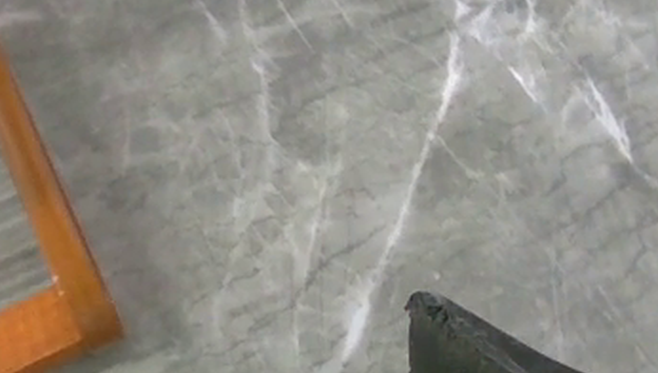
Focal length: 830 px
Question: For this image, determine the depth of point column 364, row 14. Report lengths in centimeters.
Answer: 30.5 cm

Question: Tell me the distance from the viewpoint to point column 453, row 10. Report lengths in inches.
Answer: 12.0 in

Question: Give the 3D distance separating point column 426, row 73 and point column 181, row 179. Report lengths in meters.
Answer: 0.092 m

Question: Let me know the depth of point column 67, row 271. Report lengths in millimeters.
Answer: 212 mm

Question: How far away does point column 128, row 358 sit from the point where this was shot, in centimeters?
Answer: 24.0 cm

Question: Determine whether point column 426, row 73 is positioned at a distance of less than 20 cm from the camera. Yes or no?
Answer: No

